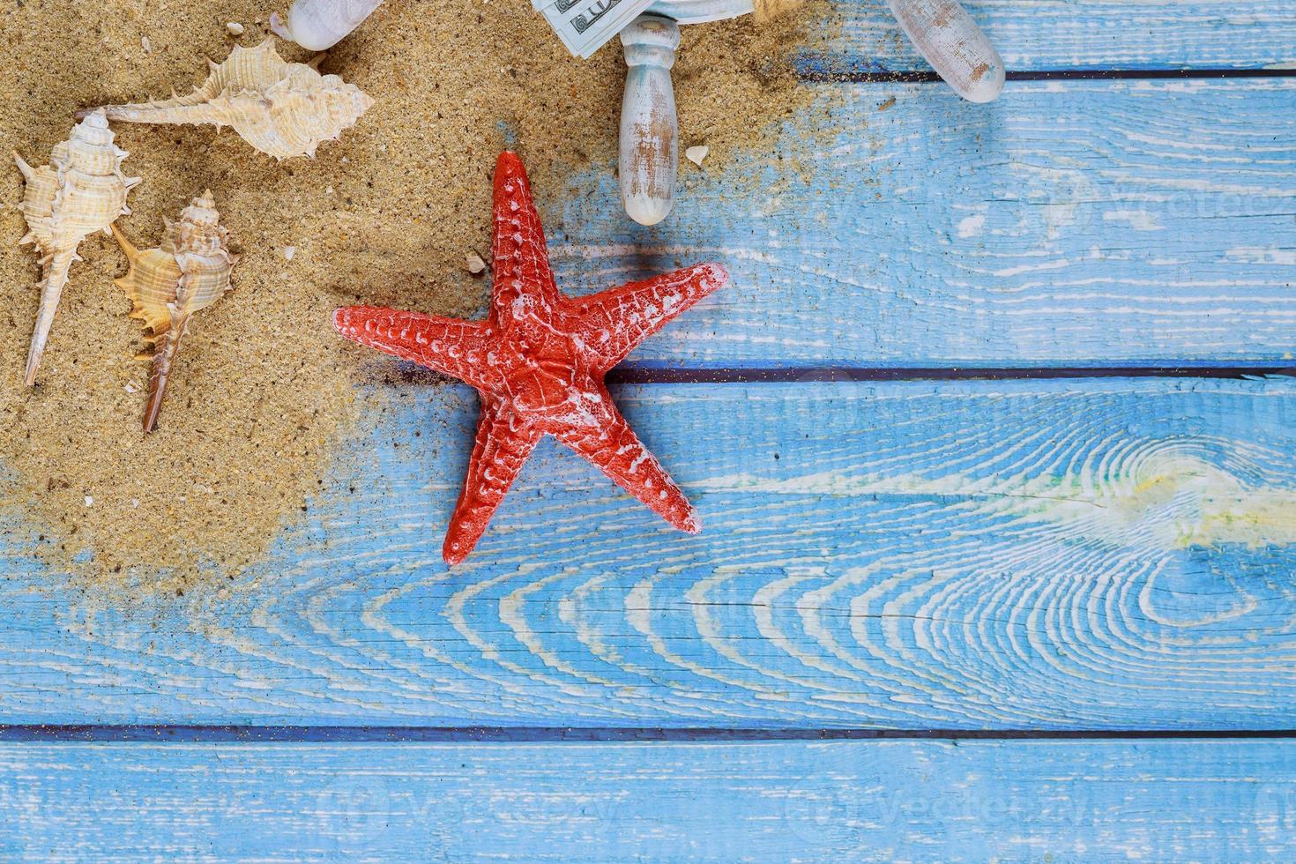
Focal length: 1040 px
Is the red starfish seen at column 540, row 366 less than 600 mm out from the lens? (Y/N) Y
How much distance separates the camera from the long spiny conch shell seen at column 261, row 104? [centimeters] About 28.5 cm
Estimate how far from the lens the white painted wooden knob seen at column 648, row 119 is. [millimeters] About 288 mm
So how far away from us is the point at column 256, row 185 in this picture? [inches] About 12.0 in
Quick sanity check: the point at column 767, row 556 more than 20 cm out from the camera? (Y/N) Y
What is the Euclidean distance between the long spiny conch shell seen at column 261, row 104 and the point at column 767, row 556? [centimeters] About 19.4 cm
